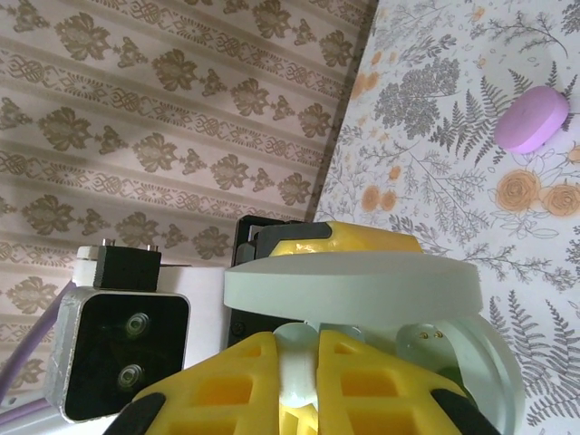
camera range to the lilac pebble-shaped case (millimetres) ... 300
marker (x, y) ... no marker in view
